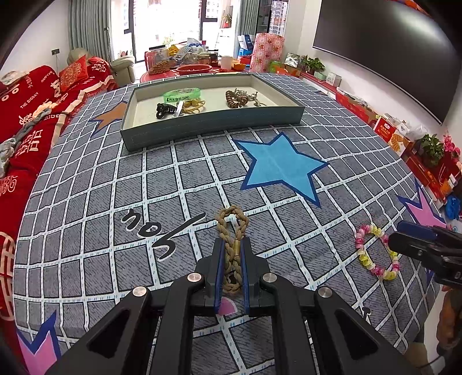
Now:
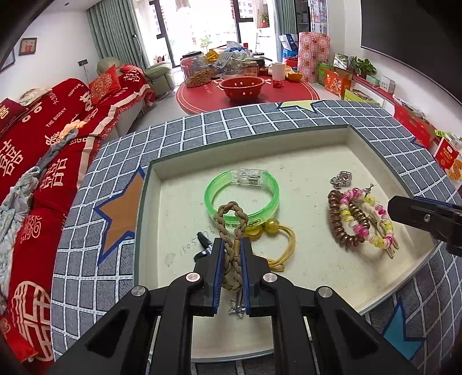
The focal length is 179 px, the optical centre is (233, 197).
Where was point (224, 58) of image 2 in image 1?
[183, 52]
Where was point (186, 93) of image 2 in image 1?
[148, 78]
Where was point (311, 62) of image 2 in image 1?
[263, 60]
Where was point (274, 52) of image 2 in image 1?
[231, 51]
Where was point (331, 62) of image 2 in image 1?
[283, 61]
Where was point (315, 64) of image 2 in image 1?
[267, 62]
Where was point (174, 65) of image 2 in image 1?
[136, 61]
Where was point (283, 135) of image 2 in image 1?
[208, 78]
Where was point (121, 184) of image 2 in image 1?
[109, 108]
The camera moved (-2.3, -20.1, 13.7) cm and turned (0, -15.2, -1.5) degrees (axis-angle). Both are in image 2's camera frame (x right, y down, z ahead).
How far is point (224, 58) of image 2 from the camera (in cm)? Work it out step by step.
Same point in image 1: (183, 52)
Lens distortion: too large to triangulate
Depth ≈ 90.0 cm
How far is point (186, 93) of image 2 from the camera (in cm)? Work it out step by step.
Same point in image 1: (148, 78)
Lens distortion: too large to triangulate
Depth ≈ 81.2 cm
